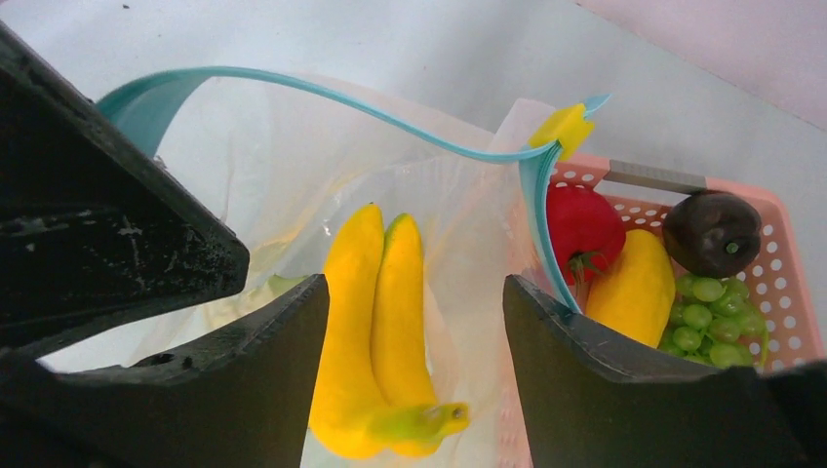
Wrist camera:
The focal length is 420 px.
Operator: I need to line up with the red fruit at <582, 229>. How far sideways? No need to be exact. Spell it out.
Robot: right by five inches
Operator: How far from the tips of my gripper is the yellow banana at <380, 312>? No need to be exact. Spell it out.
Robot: three inches
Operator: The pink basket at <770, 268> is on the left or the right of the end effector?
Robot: right
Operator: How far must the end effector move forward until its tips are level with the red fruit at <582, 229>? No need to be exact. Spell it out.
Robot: five inches
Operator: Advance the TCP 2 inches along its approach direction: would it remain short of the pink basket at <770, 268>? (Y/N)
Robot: Y
